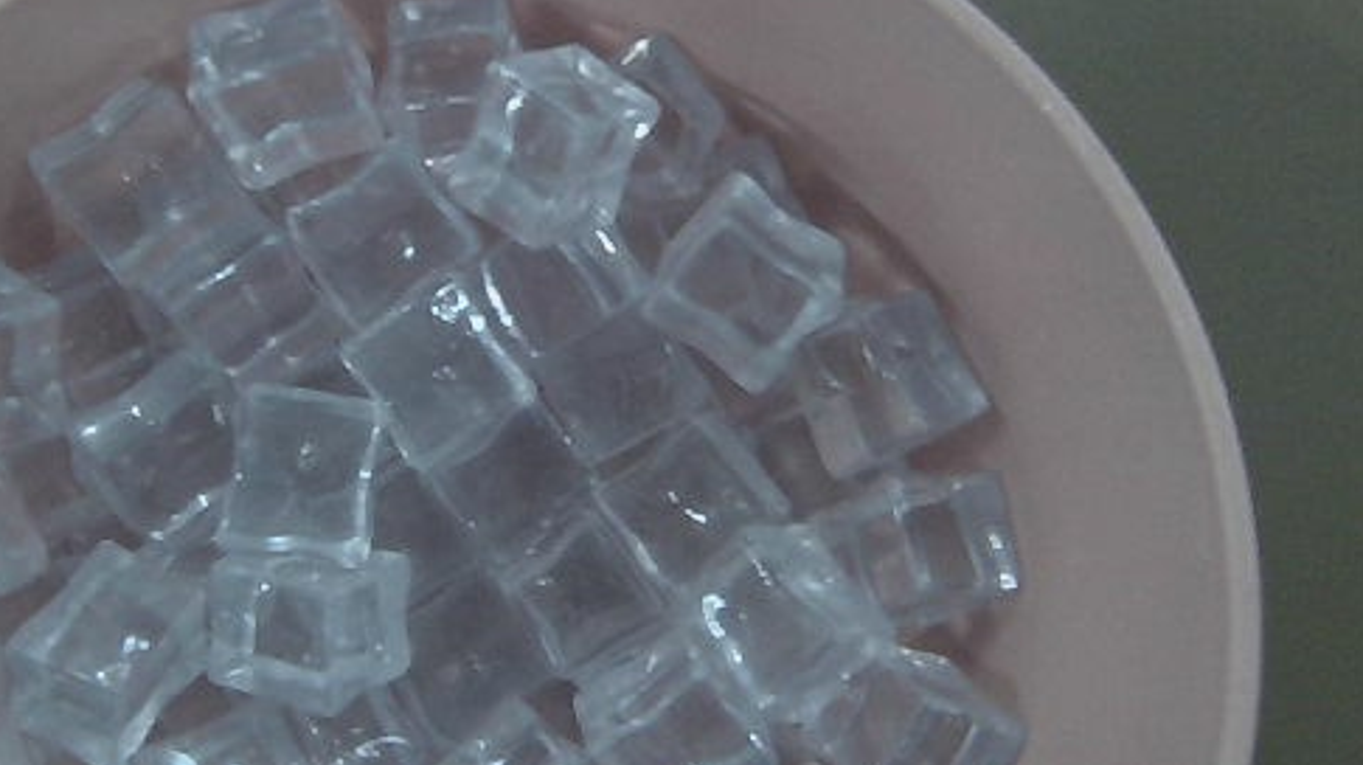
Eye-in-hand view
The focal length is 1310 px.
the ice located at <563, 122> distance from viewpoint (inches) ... 7.5
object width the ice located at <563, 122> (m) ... 0.024
